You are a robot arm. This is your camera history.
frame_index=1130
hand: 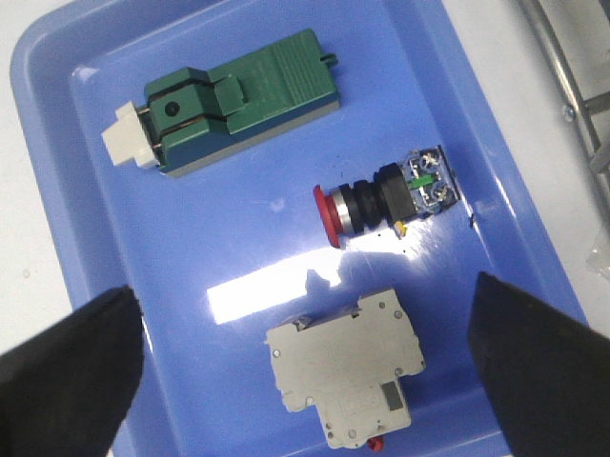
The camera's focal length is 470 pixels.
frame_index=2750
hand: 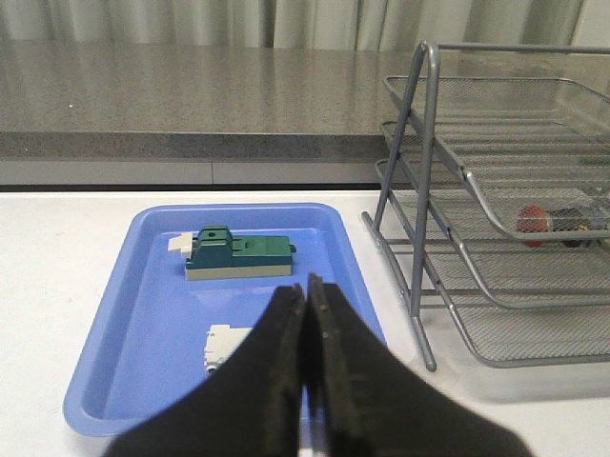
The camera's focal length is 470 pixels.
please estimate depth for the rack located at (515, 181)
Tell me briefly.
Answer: Estimated at 45.6 cm.
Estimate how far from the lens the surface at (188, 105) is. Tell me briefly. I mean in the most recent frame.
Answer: The surface at (188, 105) sits about 78.1 cm away.
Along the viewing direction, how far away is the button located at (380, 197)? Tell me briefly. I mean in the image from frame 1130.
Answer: 25.6 cm, roughly.
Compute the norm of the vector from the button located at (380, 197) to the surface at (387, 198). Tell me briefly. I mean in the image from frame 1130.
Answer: approx 0.4 cm
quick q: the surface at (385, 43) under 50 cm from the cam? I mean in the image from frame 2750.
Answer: No
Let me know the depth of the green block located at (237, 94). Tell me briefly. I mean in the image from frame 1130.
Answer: About 27.3 cm.
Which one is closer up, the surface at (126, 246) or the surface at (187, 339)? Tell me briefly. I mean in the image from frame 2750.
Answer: The surface at (187, 339) is the nearer one.
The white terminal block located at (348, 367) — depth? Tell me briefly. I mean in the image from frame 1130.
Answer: Roughly 24.2 cm.
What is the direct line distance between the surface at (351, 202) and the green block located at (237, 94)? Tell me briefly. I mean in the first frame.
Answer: Roughly 9.2 cm.
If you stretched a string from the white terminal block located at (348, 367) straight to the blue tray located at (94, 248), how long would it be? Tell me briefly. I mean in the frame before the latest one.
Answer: Roughly 17.1 cm.
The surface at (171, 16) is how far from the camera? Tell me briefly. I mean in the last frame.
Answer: Roughly 118.1 cm from the viewpoint.
